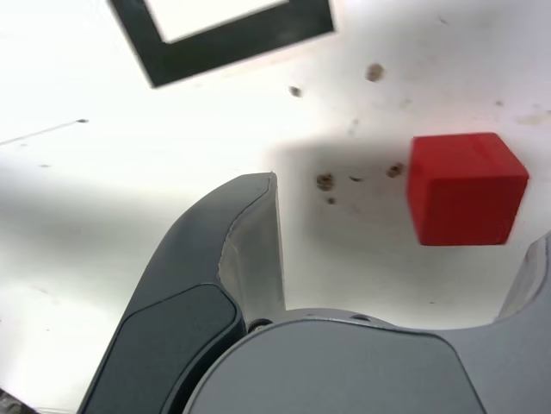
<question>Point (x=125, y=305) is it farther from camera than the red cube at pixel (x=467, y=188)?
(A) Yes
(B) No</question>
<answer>A</answer>
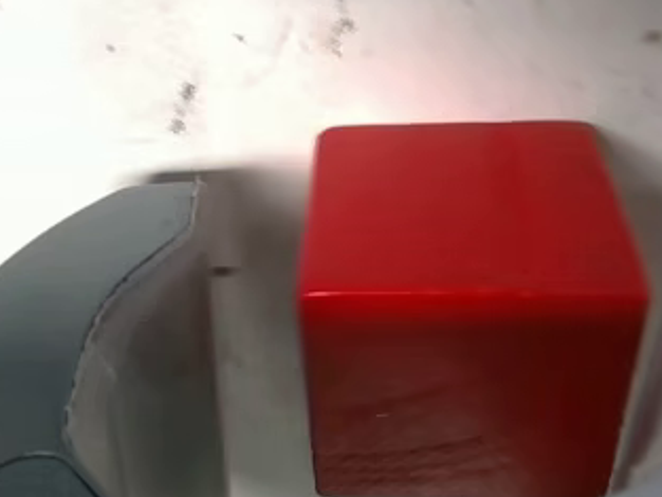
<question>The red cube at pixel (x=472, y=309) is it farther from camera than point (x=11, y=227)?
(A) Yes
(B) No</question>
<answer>B</answer>
